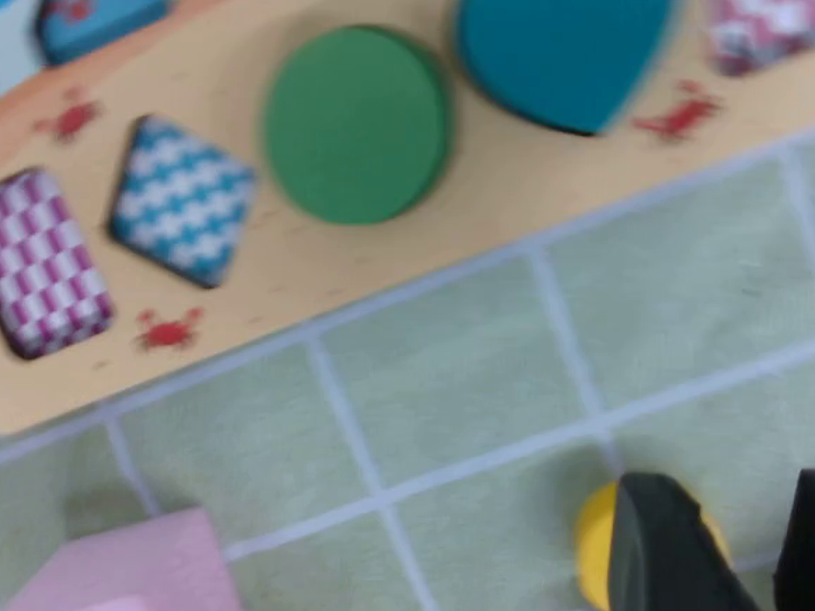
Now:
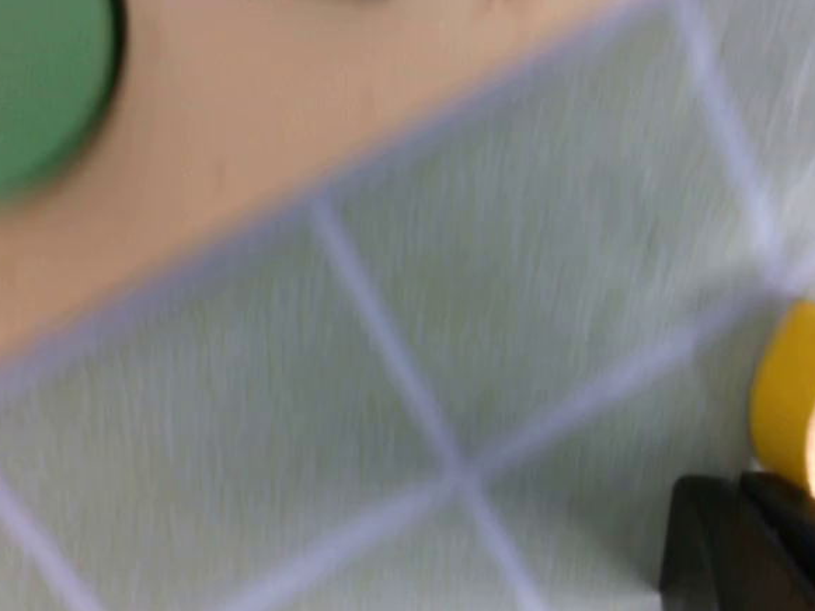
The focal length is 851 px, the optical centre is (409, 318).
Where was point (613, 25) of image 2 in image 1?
[739, 165]
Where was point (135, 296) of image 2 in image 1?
[423, 288]
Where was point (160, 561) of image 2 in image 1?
[408, 448]
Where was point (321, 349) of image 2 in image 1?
[523, 337]
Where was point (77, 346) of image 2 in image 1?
[387, 311]
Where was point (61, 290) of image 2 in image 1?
[387, 277]
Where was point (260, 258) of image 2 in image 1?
[496, 277]
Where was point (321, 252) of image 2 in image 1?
[533, 279]
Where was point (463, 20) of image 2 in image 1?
[638, 154]
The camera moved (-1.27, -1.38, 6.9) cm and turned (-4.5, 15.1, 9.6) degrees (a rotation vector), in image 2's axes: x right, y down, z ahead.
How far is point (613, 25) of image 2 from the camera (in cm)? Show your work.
Same point in image 1: (739, 165)
Lens distortion: small
Corrected for the turn = (739, 165) rotated by (4.5, -15.1, -9.6) degrees = (471, 73)
Parallax in x = 471 − 613 = -142 px
Pixels from centre = 471 − 409 = 62 px
Depth = (focal length × move right − pixels from centre × move ahead) / parallax = (851 × (-1.27) − 62 × 6.9) / (-142) = (-1080.77 − 427.8) / (-142) = -1508.57 / (-142) = 10.6 cm
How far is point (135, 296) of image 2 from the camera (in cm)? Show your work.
Same point in image 1: (423, 288)
Lens distortion: small
Corrected for the turn = (423, 288) rotated by (4.5, -15.1, -9.6) degrees = (183, 236)
Parallax in y = 236 − 296 = -60 px
Pixels from centre = 236 − 318 = -82 px
Depth = (focal length × move down − pixels from centre × move ahead) / parallax = (851 × (-1.38) − (-82) × 6.9) / (-60) = (-1174.38 − (-565.8)) / (-60) = -608.58 / (-60) = 10.1 cm
